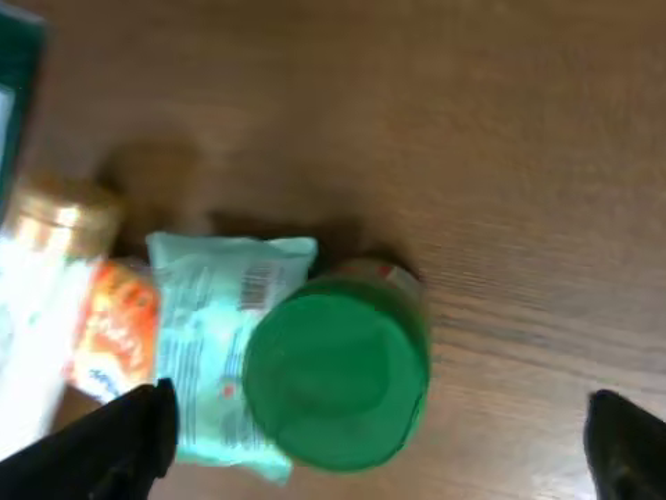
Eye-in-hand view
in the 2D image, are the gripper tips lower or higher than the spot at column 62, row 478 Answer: In the 2D image, the gripper tips appear higher than the spot at column 62, row 478.
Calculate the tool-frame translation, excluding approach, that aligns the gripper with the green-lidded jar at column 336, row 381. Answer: The gripper should go 1.2 centimetres to the left and 3.4 centimetres down.
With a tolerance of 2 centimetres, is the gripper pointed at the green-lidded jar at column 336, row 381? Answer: No
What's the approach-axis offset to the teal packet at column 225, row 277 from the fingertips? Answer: Approx. 11.4 centimetres.
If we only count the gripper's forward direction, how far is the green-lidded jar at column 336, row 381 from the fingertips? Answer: 5.0 centimetres more.
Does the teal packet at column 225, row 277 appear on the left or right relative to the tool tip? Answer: Left, I think.
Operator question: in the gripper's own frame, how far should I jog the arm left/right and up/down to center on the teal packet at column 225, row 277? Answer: The alignment correction needed for the teal packet at column 225, row 277 in the gripper frame is 6.9 centimetres to the left and 2.9 centimetres down.
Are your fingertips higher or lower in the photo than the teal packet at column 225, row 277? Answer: In the photo, the fingertips appear lower than the teal packet at column 225, row 277.
